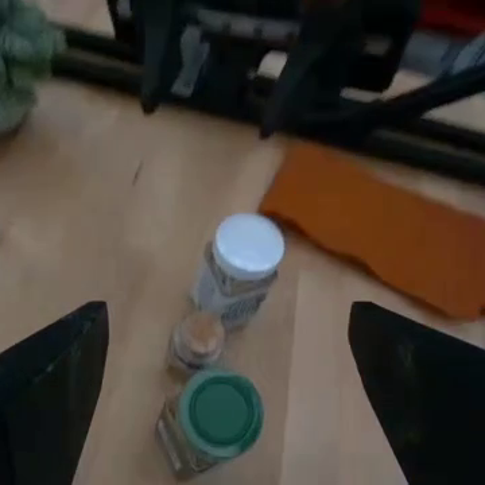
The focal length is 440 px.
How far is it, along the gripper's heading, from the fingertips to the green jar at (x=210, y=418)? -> 77 mm
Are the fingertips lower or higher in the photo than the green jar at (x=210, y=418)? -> higher
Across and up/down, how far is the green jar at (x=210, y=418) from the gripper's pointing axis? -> left: 1 mm, down: 98 mm
